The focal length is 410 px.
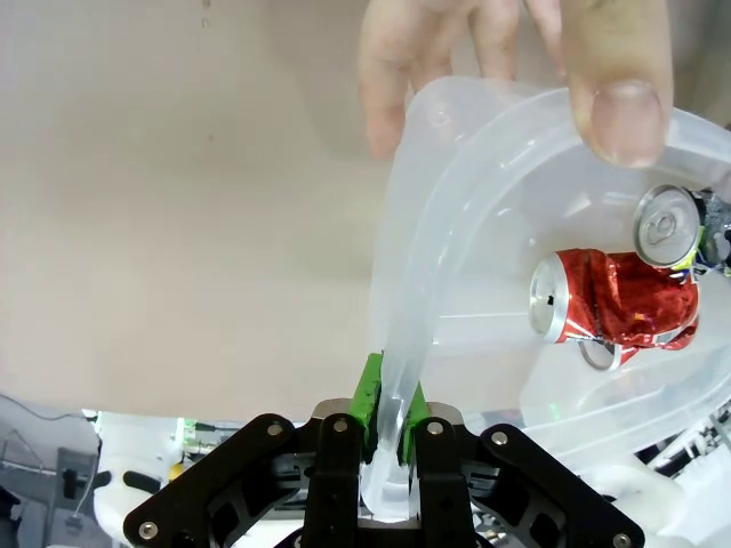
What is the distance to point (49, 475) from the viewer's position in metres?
2.146

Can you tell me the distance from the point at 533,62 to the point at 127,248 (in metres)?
0.333

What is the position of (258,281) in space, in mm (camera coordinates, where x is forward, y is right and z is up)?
(330, -87, -1)

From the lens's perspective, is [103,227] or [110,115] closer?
[110,115]

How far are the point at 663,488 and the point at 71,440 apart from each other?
283.4 centimetres

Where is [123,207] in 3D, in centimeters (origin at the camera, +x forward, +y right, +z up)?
(26.7, -17.8, 5.4)

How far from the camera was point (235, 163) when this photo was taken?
26.4 cm

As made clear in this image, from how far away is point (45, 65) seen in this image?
0.187 meters

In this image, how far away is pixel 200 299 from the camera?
13.07 inches

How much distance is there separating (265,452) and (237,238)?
0.754 feet

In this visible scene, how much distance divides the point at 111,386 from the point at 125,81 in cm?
32.7

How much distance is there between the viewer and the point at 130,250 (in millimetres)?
291

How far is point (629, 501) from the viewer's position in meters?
0.562

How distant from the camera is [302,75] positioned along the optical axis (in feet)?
0.770

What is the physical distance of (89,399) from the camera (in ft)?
1.301

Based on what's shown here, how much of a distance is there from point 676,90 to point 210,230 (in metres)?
0.416

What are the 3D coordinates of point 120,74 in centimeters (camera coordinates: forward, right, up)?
(20.8, -15.6, 13.0)

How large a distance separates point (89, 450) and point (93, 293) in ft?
8.317

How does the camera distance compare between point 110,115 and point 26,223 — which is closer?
point 110,115

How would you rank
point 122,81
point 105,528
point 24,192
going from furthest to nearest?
1. point 105,528
2. point 24,192
3. point 122,81

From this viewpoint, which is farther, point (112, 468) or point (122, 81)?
point (112, 468)

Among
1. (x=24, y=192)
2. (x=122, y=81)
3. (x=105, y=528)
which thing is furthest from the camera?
(x=105, y=528)

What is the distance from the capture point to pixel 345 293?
0.353m
